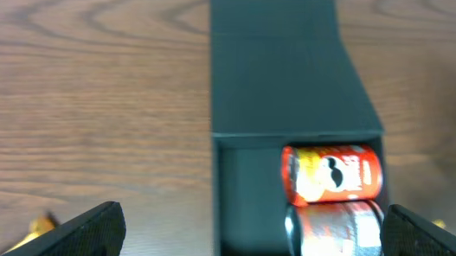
[INFO] the can at (330, 174) approach depth from the gripper tips: 187 millimeters
[INFO] lateral gap from the gripper to the can at (330, 174): right: 90 millimeters
